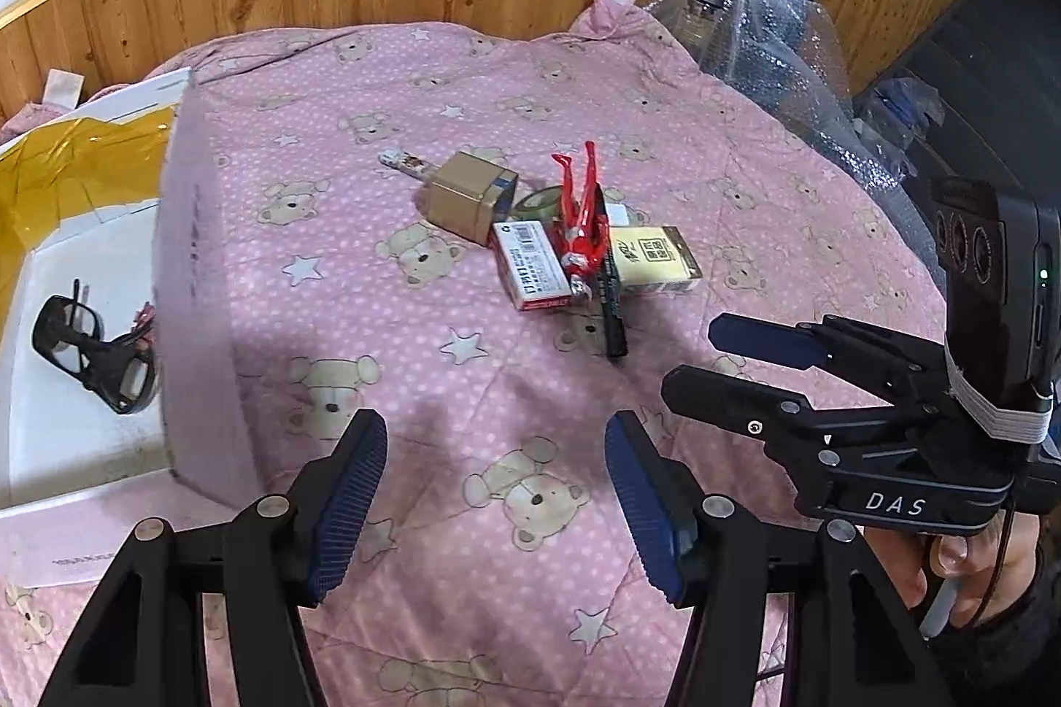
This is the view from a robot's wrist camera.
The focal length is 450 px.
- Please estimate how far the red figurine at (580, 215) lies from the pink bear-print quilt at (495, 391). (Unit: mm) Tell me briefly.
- Roughly 139 mm in a straight line.
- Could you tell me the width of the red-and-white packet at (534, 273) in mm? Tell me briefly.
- About 42 mm, judging by the image.
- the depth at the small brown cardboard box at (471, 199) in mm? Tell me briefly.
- Somewhere near 312 mm.
